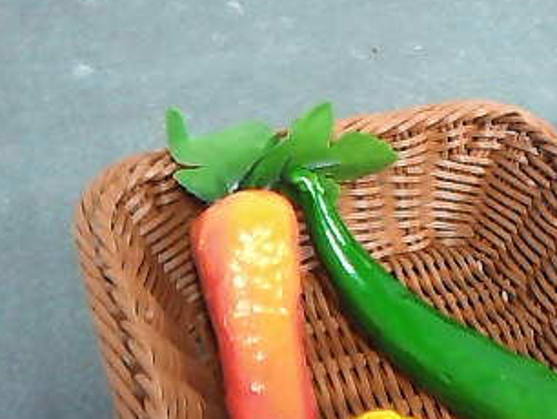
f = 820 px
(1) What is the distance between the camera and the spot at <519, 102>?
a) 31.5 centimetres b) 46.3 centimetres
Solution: b
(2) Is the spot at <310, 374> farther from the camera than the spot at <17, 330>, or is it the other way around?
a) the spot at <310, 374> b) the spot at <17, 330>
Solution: b
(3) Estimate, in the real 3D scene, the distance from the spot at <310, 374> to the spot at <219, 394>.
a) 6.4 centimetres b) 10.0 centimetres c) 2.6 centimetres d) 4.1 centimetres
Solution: d
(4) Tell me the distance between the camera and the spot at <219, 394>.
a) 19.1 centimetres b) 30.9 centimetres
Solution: b
